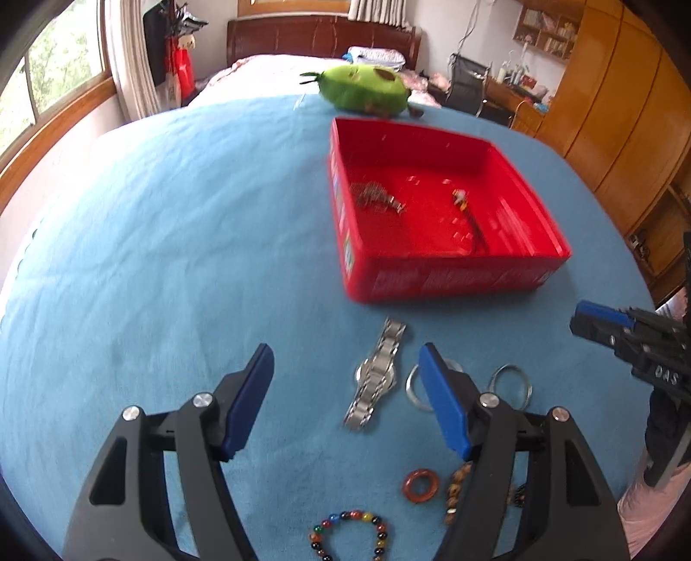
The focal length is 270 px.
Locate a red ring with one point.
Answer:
[422,485]

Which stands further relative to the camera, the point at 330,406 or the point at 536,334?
the point at 536,334

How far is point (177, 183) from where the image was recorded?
11.41 inches

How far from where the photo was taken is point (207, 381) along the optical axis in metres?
0.17

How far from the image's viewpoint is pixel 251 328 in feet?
0.66

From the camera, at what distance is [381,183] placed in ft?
1.05

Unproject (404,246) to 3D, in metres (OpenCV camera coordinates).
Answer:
(0.059, -0.039, 0.265)

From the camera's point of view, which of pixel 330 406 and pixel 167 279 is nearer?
pixel 330 406

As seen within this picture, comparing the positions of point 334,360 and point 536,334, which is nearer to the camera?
point 334,360

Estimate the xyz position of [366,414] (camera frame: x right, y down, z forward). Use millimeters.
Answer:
(14, 93, 174)

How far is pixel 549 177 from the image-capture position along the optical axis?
44.4 centimetres

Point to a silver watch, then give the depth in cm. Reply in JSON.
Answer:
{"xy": [377, 375], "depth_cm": 19.0}

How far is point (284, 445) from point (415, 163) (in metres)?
0.38

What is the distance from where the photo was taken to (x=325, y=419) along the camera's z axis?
6.75 inches

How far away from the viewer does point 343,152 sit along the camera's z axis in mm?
328

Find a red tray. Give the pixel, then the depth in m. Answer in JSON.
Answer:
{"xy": [449, 275], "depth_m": 0.197}

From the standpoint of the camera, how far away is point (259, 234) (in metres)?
0.25

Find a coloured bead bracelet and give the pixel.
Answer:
[349,530]

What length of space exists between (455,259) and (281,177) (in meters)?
0.23

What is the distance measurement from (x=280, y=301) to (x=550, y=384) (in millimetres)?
280

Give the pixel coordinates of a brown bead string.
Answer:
[455, 487]

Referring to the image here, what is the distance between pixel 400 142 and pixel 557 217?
0.32m

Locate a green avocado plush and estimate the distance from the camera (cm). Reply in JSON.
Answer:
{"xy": [362, 88], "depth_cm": 39.1}
